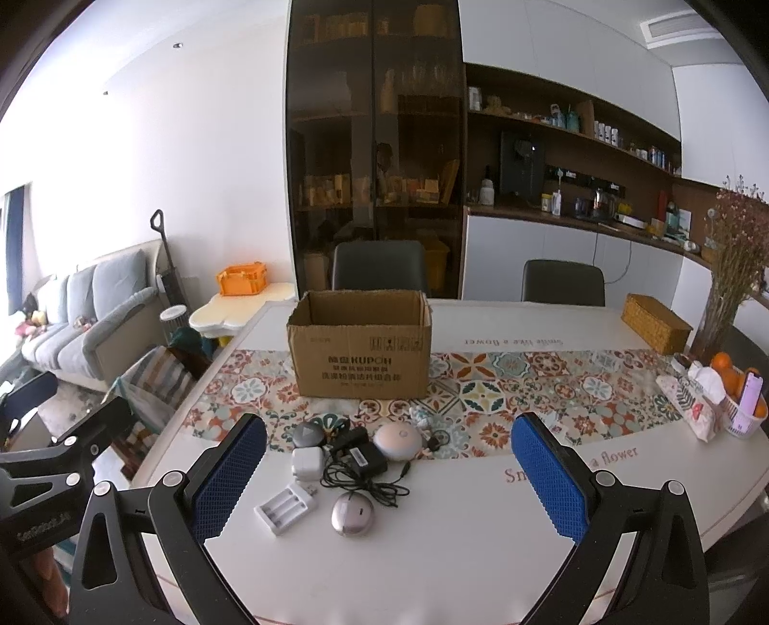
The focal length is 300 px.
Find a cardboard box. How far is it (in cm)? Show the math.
Position in the image: (356, 343)
Edge pixels: (289, 344), (430, 344)
Span in pixels = 430 - 289 = 141 px
Physical span ≈ 22.7 cm
Distance = focal length × physical span / span in pixels = 300 × 22.7 / 141 = 48.3 cm
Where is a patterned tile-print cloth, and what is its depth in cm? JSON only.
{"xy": [589, 395], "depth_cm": 50.0}
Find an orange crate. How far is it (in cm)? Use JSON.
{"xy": [239, 279], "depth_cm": 159.3}
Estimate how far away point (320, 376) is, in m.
0.495
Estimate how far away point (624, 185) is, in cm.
133.4
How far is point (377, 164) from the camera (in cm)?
123.9
